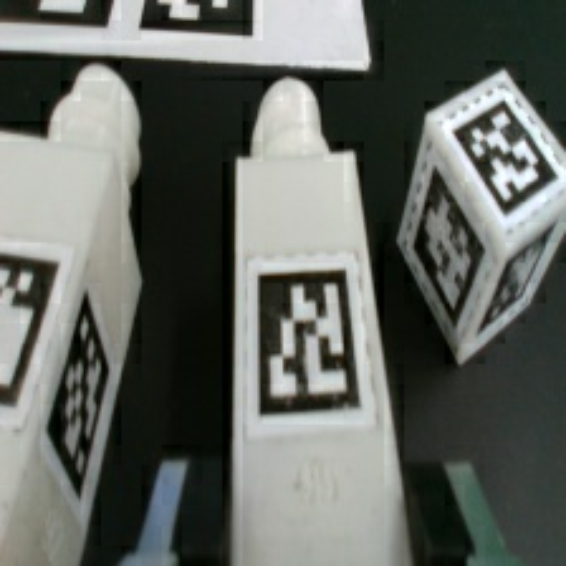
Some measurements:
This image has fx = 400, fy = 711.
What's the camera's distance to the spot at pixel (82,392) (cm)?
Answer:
8.7 cm.
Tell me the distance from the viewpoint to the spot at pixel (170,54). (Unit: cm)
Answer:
16.4 cm.
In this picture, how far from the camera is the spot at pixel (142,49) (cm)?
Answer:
16.4 cm.
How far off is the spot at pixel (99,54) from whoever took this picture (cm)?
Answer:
16.1 cm.
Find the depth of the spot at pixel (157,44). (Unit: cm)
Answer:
16.5 cm.
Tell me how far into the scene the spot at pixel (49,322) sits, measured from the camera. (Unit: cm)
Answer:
7.8 cm.
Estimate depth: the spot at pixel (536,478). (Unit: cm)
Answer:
10.7 cm.
